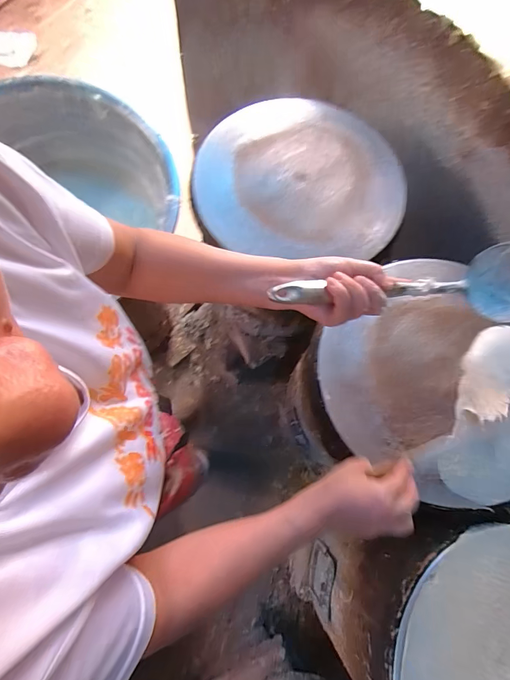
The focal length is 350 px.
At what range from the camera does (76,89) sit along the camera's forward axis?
0.84 metres

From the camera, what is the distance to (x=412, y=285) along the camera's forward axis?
1.330 feet

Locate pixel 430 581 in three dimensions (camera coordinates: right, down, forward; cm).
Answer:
(23.0, 31.6, 46.1)

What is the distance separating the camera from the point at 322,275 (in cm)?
37.5

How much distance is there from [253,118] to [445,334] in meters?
0.53

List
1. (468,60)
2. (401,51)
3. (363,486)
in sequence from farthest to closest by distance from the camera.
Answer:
(401,51), (468,60), (363,486)

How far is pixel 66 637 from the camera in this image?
192 millimetres

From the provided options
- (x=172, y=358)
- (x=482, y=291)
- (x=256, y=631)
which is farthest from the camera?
(x=172, y=358)

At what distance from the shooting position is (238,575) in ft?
1.15

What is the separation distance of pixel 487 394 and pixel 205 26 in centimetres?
101.2

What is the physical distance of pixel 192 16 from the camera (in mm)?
841

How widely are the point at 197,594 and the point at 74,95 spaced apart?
1.05 meters

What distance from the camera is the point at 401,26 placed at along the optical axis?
654mm

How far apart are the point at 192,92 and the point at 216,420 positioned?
1096 mm

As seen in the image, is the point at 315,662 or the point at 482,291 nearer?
the point at 482,291

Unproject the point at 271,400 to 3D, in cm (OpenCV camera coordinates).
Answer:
(6.5, 23.8, 139.8)

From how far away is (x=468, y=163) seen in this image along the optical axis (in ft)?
2.30

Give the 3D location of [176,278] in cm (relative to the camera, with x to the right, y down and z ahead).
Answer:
(-9.1, -7.1, 40.8)

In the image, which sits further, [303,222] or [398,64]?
[398,64]

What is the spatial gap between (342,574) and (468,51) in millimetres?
957

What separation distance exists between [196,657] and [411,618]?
1.03 meters

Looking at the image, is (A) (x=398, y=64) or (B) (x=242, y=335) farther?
(B) (x=242, y=335)

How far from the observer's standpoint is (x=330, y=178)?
2.080ft
